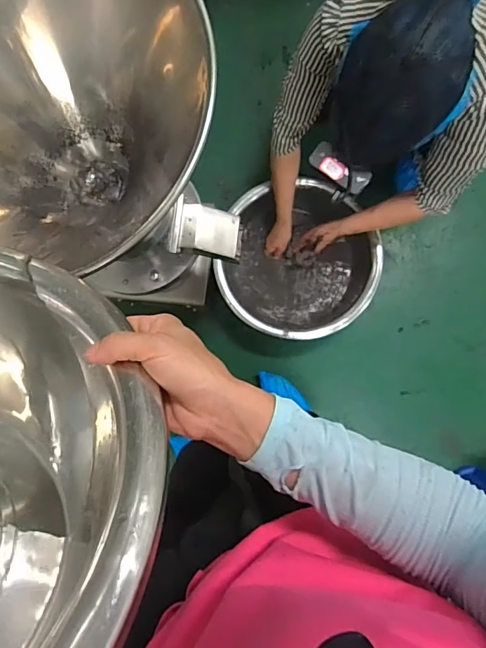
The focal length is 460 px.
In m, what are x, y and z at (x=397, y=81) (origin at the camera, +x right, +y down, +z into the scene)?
(0.197, -0.316, 0.605)

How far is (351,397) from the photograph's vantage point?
49.78 inches

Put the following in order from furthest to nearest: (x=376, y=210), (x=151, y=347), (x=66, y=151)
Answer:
1. (x=376, y=210)
2. (x=66, y=151)
3. (x=151, y=347)

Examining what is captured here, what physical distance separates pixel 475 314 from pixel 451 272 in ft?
0.411

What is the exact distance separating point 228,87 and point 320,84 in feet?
1.505

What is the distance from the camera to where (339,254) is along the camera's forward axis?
1243 mm

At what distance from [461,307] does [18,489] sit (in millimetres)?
1194

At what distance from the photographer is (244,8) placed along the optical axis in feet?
4.316

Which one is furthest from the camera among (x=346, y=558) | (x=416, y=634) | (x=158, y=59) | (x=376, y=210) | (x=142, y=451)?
(x=376, y=210)

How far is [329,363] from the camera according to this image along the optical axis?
4.150ft

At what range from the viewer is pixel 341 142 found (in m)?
0.742

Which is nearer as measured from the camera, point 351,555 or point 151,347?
point 151,347

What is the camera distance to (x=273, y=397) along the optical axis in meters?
0.320

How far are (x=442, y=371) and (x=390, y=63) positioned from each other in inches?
34.24

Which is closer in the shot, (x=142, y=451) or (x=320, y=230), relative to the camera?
(x=142, y=451)

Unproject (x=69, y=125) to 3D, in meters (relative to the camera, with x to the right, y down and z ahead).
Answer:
(-0.243, -0.277, 0.604)

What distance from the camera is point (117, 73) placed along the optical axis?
45.2cm

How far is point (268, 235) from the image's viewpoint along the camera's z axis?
1183 millimetres

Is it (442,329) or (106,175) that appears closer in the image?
(106,175)

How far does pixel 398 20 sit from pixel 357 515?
584 millimetres

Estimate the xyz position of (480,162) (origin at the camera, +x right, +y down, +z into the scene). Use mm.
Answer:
(423, -293, 867)

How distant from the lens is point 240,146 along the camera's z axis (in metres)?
1.274

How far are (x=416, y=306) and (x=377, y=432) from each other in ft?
1.137
